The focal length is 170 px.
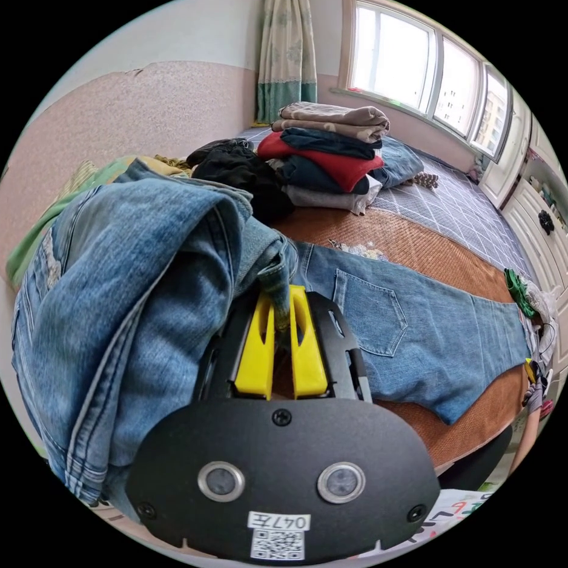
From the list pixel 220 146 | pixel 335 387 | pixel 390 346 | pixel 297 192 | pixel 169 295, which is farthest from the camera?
pixel 220 146

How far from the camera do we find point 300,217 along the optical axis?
0.513 metres

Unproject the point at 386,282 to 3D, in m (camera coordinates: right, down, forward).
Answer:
(0.255, -0.004, 0.383)

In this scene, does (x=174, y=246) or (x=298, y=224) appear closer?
(x=174, y=246)

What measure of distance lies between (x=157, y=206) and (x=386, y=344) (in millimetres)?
391

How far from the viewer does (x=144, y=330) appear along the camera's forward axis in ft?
0.226

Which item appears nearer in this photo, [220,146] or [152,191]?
[152,191]

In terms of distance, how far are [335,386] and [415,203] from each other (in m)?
0.978

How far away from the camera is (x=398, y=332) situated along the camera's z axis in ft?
1.022

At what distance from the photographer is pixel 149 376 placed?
61 millimetres

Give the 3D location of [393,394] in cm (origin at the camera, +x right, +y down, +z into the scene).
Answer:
(20.8, 20.9, 24.3)

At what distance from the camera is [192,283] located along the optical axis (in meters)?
0.088

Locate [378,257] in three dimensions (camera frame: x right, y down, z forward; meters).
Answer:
(0.273, -0.079, 0.449)

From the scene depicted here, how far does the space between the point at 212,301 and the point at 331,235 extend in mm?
455

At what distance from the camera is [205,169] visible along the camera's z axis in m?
0.465

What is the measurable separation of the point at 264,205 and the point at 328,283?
0.871ft

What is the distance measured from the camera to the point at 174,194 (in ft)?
0.243

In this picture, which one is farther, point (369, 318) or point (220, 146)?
point (220, 146)

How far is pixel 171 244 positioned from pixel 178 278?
2.4 centimetres

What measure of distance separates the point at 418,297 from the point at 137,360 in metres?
0.521

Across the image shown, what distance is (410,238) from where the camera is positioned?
1.662 feet

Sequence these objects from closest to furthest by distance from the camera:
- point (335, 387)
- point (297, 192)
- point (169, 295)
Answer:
point (335, 387), point (169, 295), point (297, 192)

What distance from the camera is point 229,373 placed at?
2.55 inches
